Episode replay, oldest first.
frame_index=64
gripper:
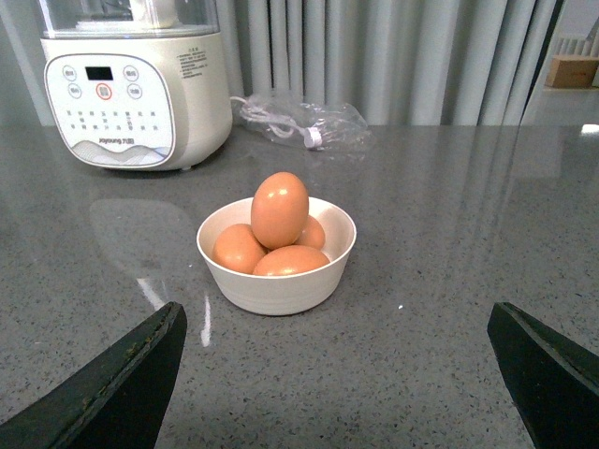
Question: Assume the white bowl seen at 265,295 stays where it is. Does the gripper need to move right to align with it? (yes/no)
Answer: No.

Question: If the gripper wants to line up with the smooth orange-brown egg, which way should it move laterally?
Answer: left

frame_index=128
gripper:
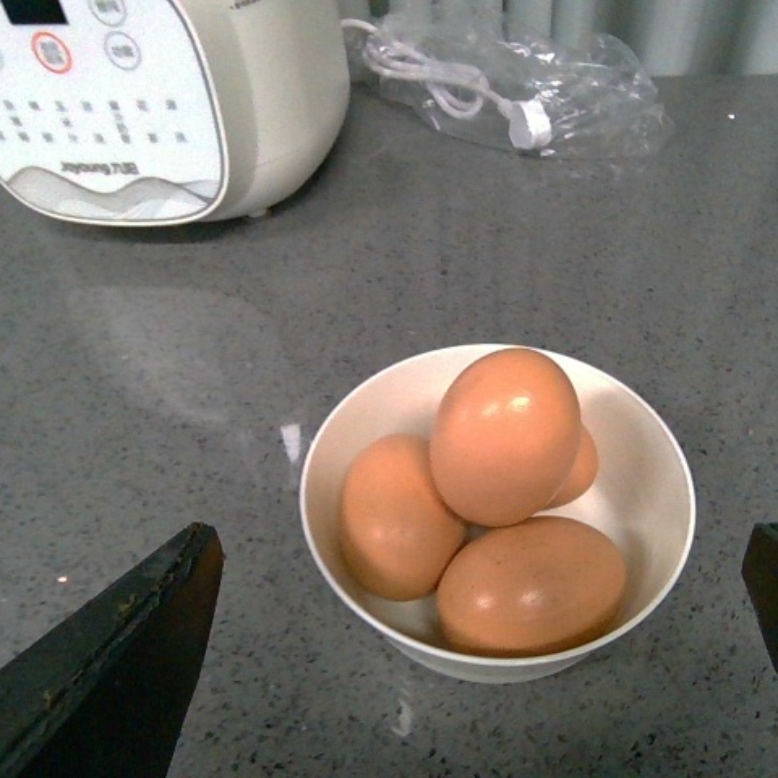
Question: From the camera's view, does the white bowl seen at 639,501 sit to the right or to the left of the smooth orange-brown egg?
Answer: right

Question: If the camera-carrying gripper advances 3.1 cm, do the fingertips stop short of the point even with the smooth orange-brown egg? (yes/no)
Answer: Yes.

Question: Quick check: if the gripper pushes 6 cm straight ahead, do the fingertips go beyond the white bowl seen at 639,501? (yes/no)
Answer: No.

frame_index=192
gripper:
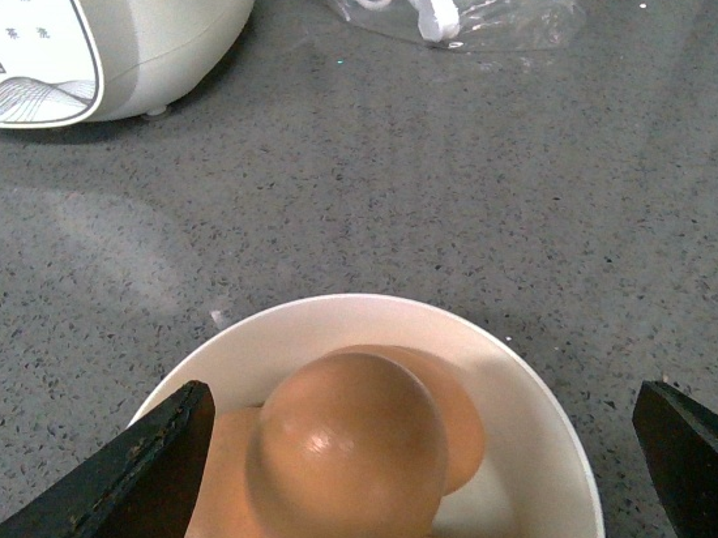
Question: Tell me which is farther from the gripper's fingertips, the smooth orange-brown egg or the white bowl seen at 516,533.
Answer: white bowl

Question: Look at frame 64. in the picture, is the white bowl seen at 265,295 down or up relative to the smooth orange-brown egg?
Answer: down

